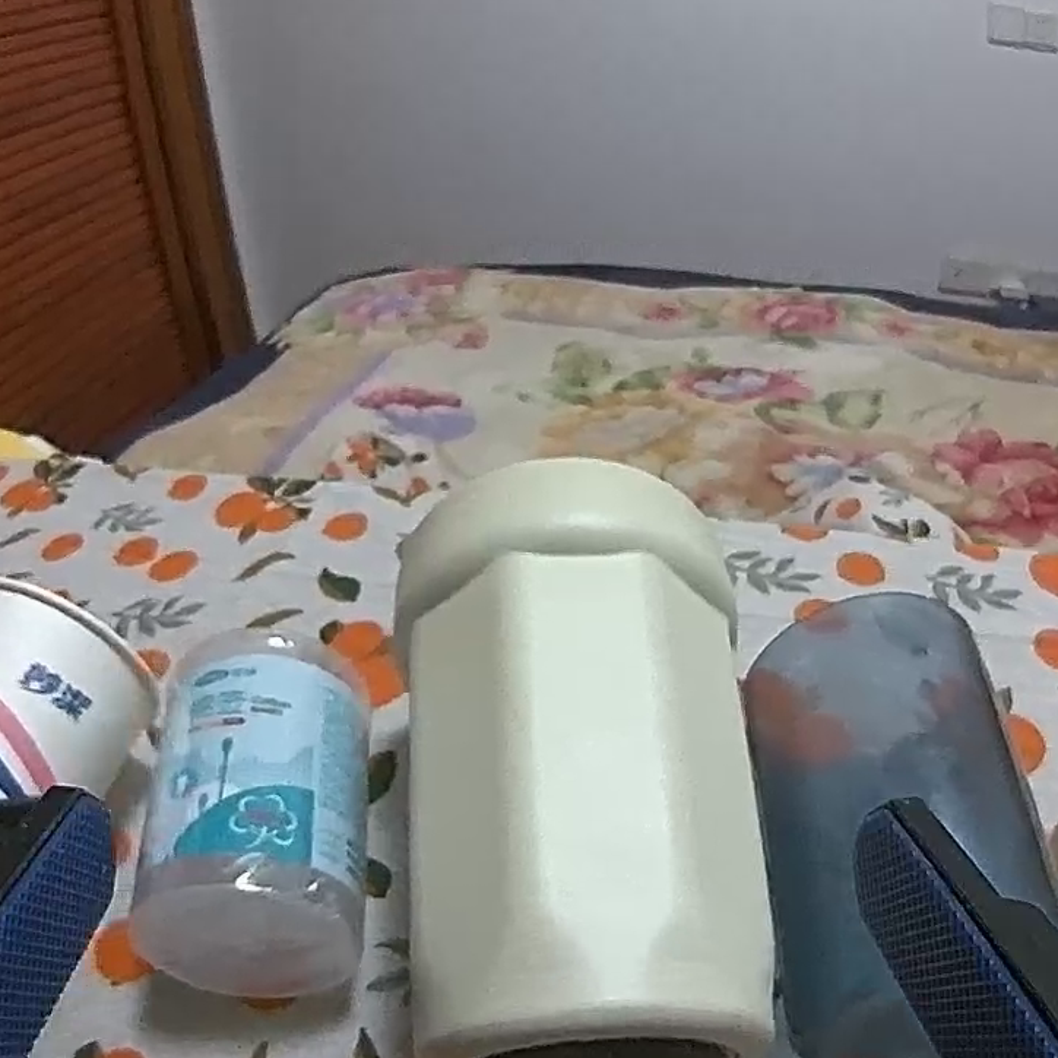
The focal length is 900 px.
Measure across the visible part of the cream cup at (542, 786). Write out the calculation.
Real span ~ 6.9 cm
Opposite edges: (407, 792), (753, 777)
Span in pixels = sqrt((753 - 407)**2 + (792 - 777)**2) = 346 px
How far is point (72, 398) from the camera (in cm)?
106.6
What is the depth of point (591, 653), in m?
0.179
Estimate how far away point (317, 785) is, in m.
0.204
